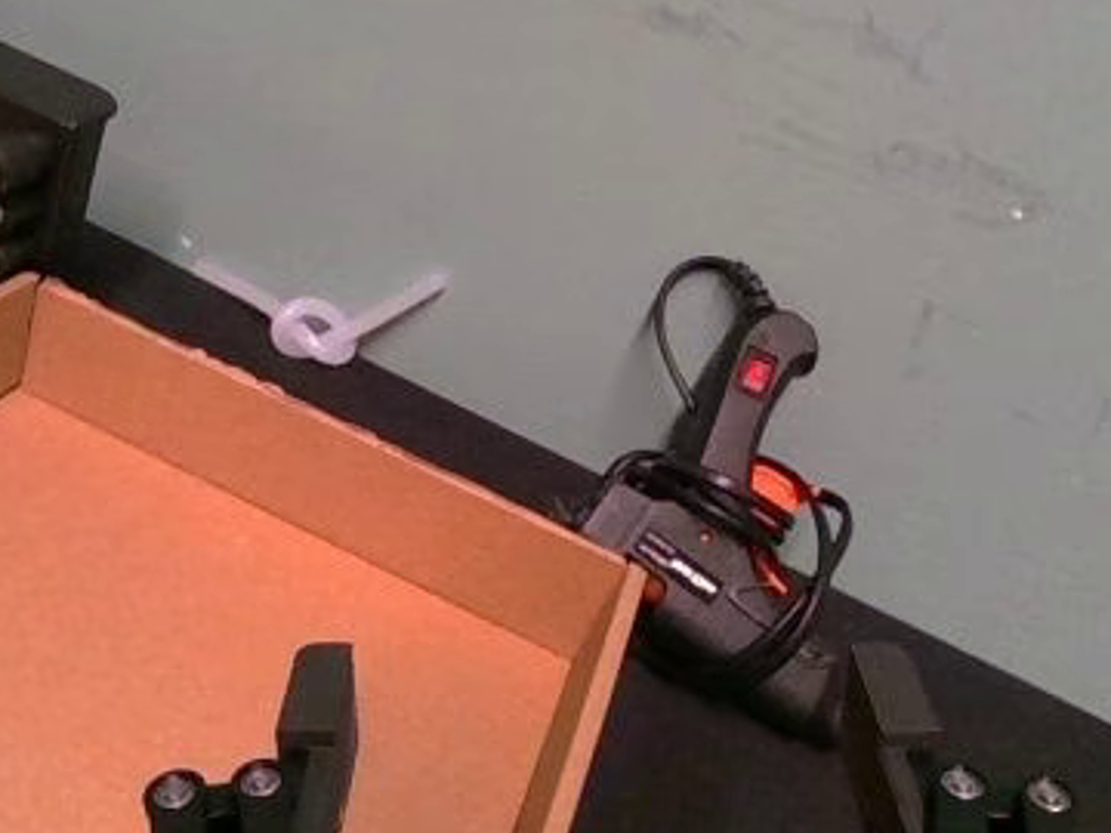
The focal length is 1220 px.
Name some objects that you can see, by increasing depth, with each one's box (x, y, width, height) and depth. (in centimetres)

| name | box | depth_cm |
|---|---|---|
| black glue gun | [580, 256, 272, 488] | 35.4 |
| white zip tie | [191, 256, 256, 111] | 44.1 |

